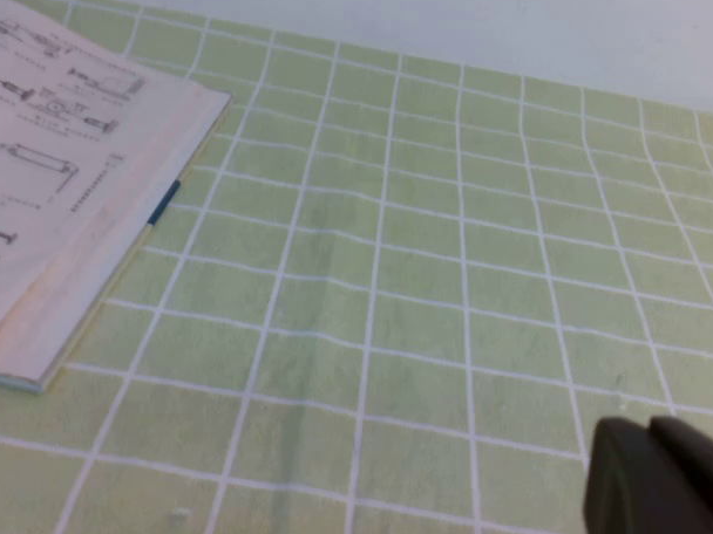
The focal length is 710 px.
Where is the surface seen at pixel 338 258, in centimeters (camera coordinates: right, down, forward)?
(-1.0, -0.5, 37.4)

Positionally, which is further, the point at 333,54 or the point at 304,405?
the point at 333,54

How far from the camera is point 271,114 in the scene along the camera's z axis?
1.553ft

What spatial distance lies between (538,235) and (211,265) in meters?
0.194

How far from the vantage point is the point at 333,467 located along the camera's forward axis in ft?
0.911

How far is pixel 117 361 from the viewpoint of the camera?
29.8 centimetres

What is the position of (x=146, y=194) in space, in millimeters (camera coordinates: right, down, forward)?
(-112, -39, 383)

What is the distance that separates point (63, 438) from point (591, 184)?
1.184 feet

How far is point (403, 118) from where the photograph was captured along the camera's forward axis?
49.7 centimetres

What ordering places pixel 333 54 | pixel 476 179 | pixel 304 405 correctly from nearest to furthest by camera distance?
pixel 304 405 → pixel 476 179 → pixel 333 54

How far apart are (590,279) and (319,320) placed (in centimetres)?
16.2

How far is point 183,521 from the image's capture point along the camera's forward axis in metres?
0.250

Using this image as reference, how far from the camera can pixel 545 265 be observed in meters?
0.402

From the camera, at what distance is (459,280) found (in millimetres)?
379

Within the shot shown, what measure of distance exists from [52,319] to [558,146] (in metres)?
0.357

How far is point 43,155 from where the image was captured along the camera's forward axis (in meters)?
0.381

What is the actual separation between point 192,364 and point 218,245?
0.268ft

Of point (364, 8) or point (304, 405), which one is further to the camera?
point (364, 8)

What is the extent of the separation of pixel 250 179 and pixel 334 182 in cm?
5.0

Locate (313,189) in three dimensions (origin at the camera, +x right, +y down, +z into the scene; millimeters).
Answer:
(-25, -46, 418)

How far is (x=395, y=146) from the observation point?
470 millimetres

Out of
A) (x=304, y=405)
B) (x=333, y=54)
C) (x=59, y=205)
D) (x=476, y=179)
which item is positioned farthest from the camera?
(x=333, y=54)

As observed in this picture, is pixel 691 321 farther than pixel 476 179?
No
